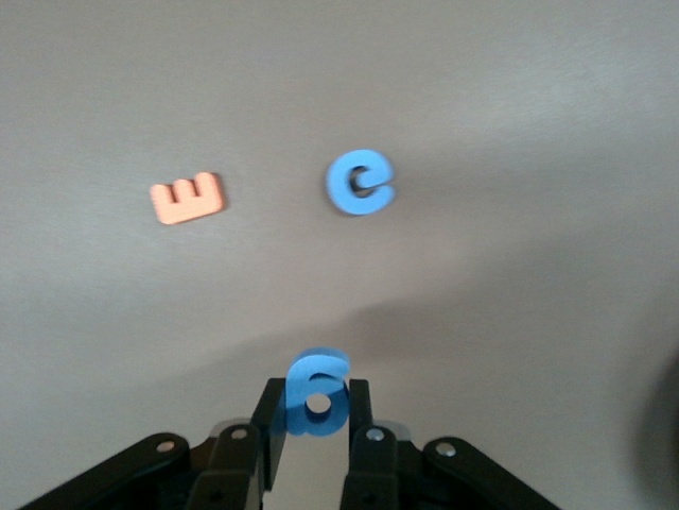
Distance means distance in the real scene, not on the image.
Point (194, 250) is how far from point (133, 306)?
4.6 centimetres

What depth does the camera see point (133, 306) at?
21.9 centimetres

What's the distance from my viewpoint to point (615, 153)?
21.3 centimetres

How far from the camera would you say point (424, 338) is?
22.5 centimetres

Work out how far point (653, 87) is from the camera's viewpoint.
20.9 centimetres

Estimate the distance that separates point (653, 87) and point (615, 153).
3.6 centimetres

What's the distance to point (194, 250) from the camera position?
21.5 centimetres

How far is point (643, 353) from where the picture was taken?
23.0 centimetres

